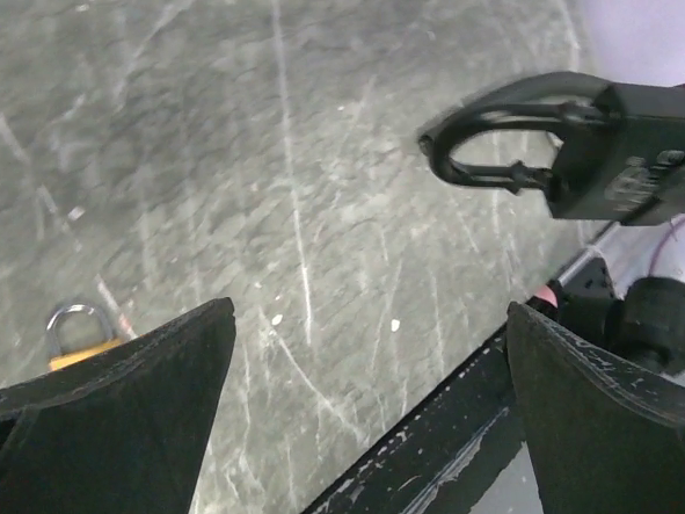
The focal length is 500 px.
what depth is the surface at (318, 432) at
Answer in inches. 15.0 in from the camera.
Give me the depth of the surface at (600, 330). Answer in inches. Around 18.3 in.
Work out how far the surface at (247, 94) is from the surface at (318, 432). Answer in inches. About 9.9 in.
Distance of the surface at (569, 505) from the lens? Answer in inches. It's about 3.7 in away.
Find the depth of the surface at (635, 455). Answer in inches. The depth is 2.7 in.
